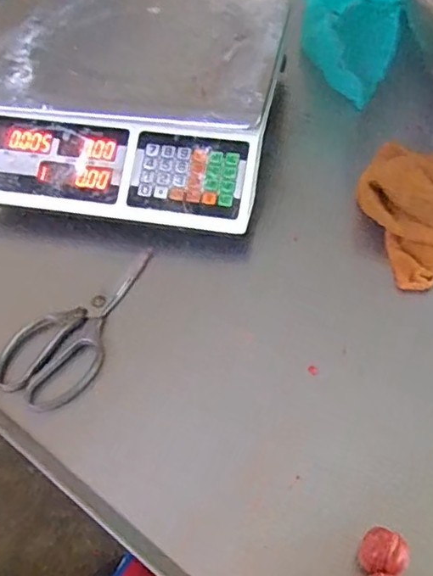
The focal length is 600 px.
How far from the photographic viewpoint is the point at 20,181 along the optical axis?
673mm

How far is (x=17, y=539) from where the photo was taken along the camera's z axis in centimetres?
125.0

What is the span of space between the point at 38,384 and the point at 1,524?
0.842 meters

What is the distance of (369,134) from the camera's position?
2.523ft

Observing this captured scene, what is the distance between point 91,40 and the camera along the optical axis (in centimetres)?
72.7

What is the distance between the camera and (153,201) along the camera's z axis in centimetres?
64.8

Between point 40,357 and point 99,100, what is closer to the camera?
point 40,357

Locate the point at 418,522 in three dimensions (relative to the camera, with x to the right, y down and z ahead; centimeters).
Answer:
(17.1, 19.9, 49.6)

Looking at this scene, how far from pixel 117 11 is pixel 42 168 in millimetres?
235

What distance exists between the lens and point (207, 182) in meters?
0.642

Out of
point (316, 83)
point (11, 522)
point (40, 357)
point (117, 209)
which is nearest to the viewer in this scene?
point (40, 357)

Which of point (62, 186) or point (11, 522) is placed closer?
point (62, 186)

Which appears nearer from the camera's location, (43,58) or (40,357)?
(40,357)

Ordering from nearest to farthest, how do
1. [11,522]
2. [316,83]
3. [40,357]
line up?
[40,357], [316,83], [11,522]

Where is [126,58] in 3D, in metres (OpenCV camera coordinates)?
(-0.104, -0.268, 0.707)

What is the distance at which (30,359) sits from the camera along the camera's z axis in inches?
23.05

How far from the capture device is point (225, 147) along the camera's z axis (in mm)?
644

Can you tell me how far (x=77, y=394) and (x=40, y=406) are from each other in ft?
0.117

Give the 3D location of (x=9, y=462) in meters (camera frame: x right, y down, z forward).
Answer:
(-0.447, 0.379, 1.291)

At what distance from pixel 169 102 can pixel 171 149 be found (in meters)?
0.055

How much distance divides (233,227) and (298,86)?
29.0cm

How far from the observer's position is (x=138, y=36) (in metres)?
0.723

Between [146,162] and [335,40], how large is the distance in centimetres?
33.5
